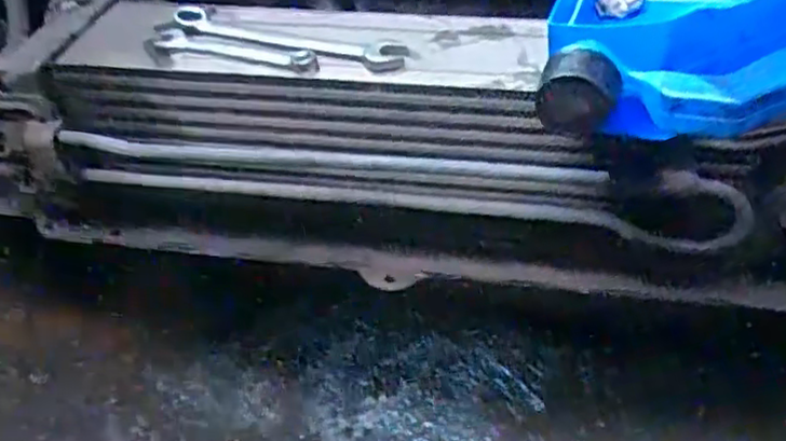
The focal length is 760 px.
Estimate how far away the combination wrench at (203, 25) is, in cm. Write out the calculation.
Edges: (173, 19), (404, 61)
Actual size parallel to the image plane ≈ 16.4 cm
Size in the image = √((404 − 173)² + (61 − 19)²) = 235 px
Depth = focal length × actual size ÷ size in the image = 760 × 16.4 ÷ 235 = 53.0 cm
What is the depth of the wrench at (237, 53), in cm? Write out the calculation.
Edges: (153, 39), (318, 61)
Actual size parallel to the image plane ≈ 11.4 cm
Size in the image = √((318 − 153)² + (61 − 39)²) = 166 px
Depth = focal length × actual size ÷ size in the image = 760 × 11.4 ÷ 166 = 52.2 cm
